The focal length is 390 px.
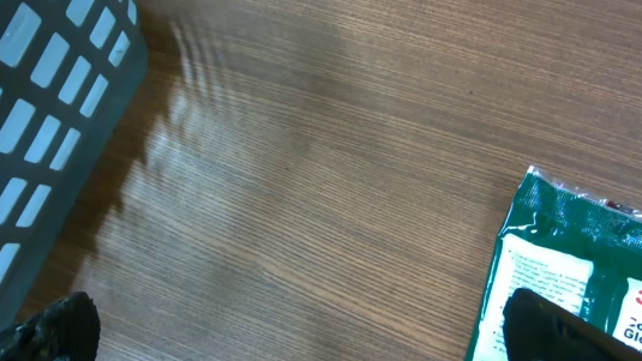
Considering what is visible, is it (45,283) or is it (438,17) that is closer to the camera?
(45,283)

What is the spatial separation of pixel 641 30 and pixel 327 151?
0.798 feet

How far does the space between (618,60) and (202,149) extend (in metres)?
0.304

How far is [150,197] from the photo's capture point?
271 mm

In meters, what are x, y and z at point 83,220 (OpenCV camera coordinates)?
(-0.169, 0.028, 0.269)

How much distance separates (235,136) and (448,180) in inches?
5.95

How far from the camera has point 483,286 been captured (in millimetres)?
251

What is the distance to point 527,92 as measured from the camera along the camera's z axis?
280 mm

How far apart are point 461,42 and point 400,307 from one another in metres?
0.194

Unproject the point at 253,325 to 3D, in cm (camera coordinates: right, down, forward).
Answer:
(-4.3, 9.3, 25.0)

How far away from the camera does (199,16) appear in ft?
0.997

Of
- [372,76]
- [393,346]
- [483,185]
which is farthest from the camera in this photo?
[372,76]

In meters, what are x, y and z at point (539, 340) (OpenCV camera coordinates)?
(0.045, 0.033, 0.082)

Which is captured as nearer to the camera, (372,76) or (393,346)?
(393,346)

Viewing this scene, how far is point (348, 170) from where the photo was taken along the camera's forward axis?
271 millimetres

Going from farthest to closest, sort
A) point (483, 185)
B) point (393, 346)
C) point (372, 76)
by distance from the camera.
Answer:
1. point (372, 76)
2. point (483, 185)
3. point (393, 346)

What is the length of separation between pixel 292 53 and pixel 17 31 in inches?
6.85

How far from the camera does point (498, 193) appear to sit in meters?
0.264

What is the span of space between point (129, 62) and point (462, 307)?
273mm

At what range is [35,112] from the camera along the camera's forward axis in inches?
7.46

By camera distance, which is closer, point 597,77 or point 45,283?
point 45,283

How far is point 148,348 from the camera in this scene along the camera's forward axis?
0.248 m

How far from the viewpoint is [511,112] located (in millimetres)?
277
